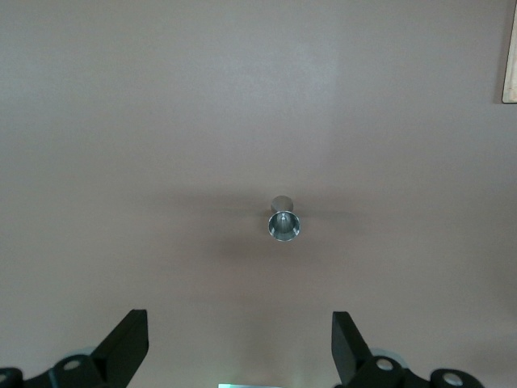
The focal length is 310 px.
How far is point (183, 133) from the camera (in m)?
0.551
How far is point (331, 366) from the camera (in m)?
0.658
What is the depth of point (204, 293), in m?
0.624
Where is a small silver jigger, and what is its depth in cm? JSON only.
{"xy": [284, 222], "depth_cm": 51.0}
